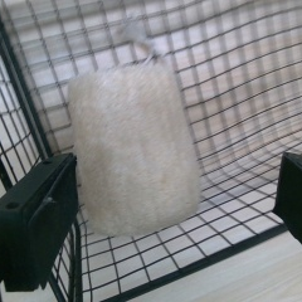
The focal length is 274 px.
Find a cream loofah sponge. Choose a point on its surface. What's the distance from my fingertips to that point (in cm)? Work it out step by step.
Where the fingertips would meet: at (174, 169), depth ≈ 11.4 cm
Cream loofah sponge: at (136, 147), depth ≈ 12.3 cm
Ahead = object depth − fingertip depth = 12.3 − 11.4 = 0.9 cm
Right of the fingertips ≈ -1.6 cm
Down from the fingertips ≈ -0.9 cm
Straight-line distance = √(ahead² + right² + down²) = √(0.9² + (-1.6)² + (-0.9)²) = 2.0 cm
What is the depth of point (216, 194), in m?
0.211
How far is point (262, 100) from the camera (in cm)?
20.8
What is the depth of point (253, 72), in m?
0.202
